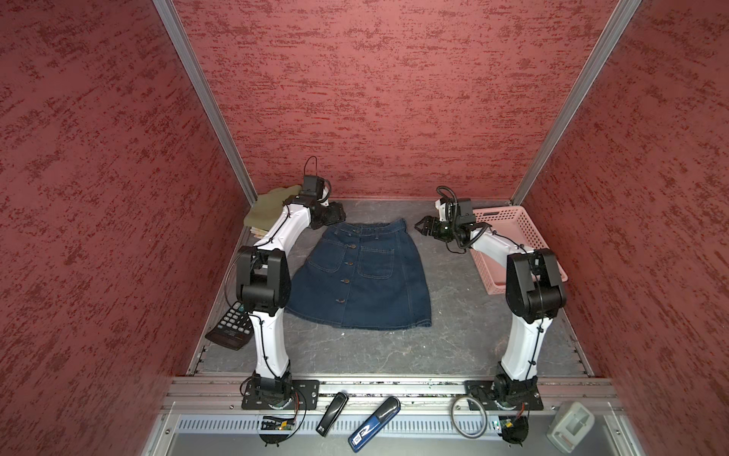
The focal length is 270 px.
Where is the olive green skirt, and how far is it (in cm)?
(265, 208), 115.1 cm
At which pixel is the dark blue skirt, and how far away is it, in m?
(368, 275), 0.986 m
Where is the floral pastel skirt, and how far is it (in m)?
(254, 230), 1.094 m
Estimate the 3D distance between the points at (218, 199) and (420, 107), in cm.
78.8
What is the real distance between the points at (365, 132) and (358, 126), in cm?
3.6
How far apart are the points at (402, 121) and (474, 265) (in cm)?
58.8
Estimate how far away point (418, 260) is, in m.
1.032
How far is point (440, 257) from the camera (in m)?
1.052
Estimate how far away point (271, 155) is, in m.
1.095
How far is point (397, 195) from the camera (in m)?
1.268
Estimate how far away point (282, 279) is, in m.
0.540
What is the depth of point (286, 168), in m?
1.143
